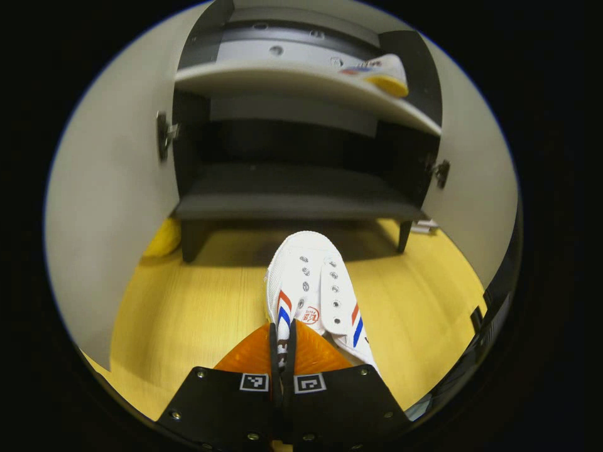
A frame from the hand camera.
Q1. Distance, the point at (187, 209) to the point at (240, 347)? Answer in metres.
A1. about 0.196 m

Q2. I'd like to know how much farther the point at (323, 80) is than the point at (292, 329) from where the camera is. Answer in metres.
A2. about 0.073 m

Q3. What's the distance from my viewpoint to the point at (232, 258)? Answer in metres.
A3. about 0.288 m

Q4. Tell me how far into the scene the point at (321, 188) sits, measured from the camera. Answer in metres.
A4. about 0.327 m

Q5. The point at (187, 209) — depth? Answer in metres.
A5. about 0.220 m

